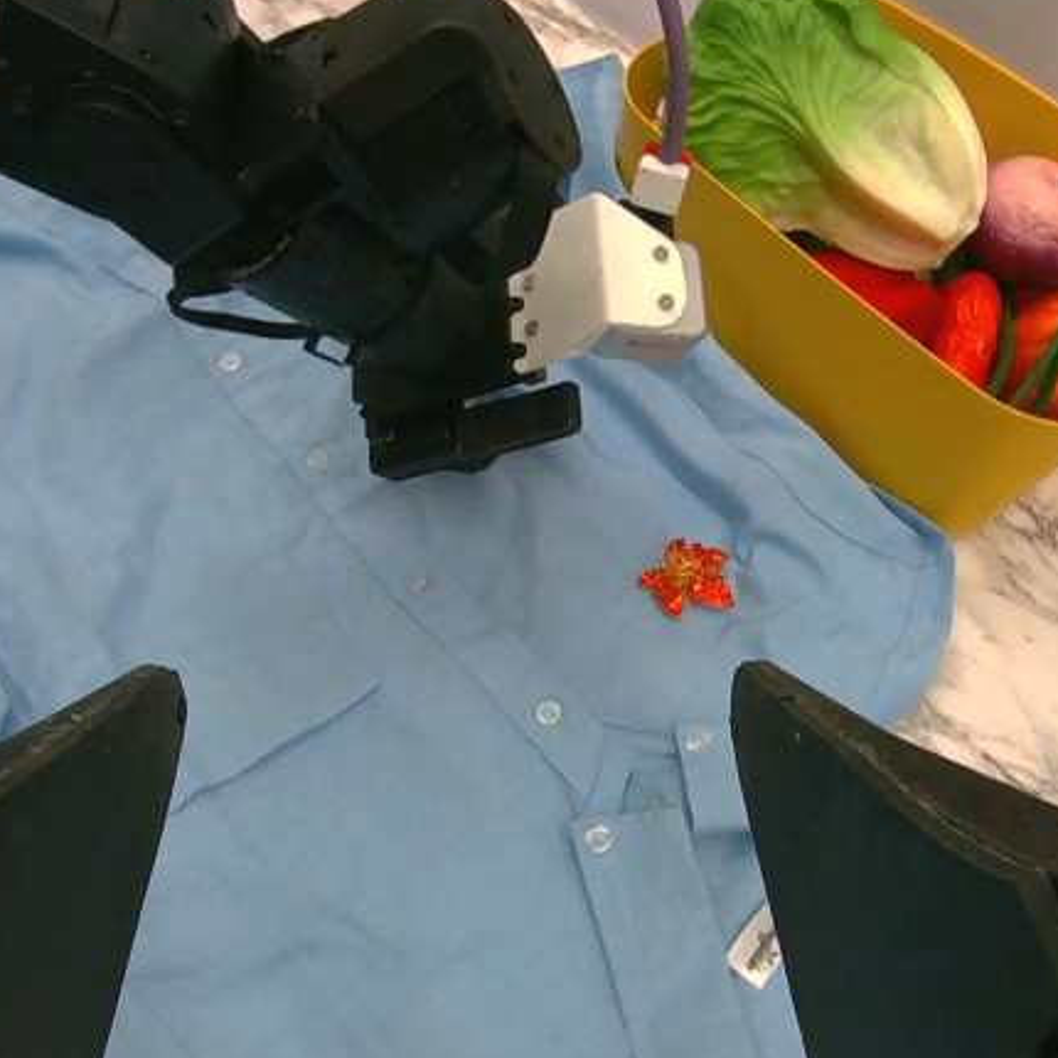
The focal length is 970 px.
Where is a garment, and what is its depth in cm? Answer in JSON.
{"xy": [453, 886], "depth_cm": 39.5}
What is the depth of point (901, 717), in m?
0.443
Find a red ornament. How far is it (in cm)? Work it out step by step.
Position in the image: (690, 574)
Opposite edges: (638, 584), (723, 571)
Span in pixels = √((723 − 638)² + (584 − 571)²) = 86 px
Physical span ≈ 4.3 cm
Depth = focal length × physical span ÷ span in pixels = 970 × 4.3 ÷ 86 = 48.5 cm
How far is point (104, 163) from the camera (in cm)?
27.5
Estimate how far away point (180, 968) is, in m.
0.371
